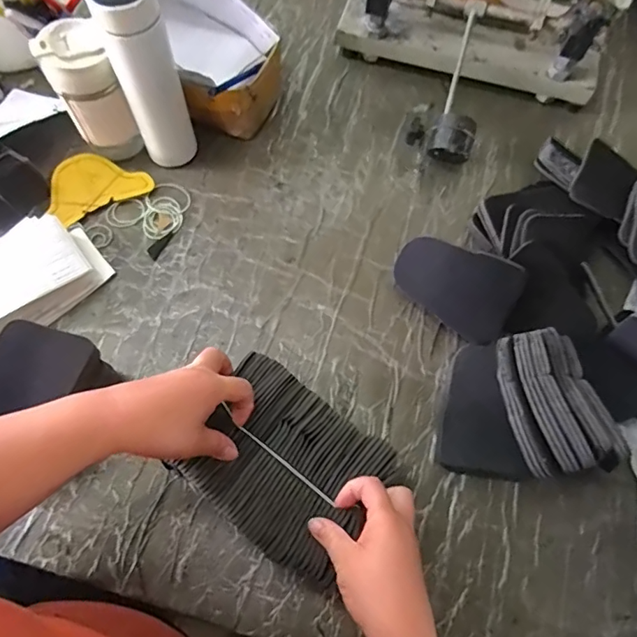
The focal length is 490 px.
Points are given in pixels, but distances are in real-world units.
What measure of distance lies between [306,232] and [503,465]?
1.208 ft

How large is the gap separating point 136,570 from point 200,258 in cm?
34.8

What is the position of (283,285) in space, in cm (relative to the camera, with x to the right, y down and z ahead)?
(-4.3, -4.0, 60.1)

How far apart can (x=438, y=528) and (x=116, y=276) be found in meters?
0.463

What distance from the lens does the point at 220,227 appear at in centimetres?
63.0

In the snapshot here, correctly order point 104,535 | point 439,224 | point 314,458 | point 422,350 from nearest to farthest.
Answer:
1. point 314,458
2. point 104,535
3. point 422,350
4. point 439,224

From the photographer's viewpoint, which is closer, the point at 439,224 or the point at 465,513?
the point at 465,513

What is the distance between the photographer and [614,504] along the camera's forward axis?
0.512 meters

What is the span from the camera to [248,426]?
1.488ft

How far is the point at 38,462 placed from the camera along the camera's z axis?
0.330m

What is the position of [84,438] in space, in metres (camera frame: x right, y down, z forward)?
(-0.162, 0.083, 0.340)

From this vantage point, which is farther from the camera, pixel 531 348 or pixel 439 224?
pixel 439 224

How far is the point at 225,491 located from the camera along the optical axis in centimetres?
42.3

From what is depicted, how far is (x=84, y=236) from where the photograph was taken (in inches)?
24.20

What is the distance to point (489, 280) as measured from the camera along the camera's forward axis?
0.551 meters

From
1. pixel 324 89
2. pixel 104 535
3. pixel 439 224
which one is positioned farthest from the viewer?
pixel 324 89

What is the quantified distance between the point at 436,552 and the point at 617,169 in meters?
0.536

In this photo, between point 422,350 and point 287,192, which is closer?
point 422,350

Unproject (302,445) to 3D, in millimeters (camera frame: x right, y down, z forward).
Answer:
(-15, 116, 449)

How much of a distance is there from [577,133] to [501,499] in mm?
508

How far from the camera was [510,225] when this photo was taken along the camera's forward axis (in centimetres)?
56.9

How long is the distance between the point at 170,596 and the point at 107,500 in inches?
4.47

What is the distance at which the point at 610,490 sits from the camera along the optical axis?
51.4 cm
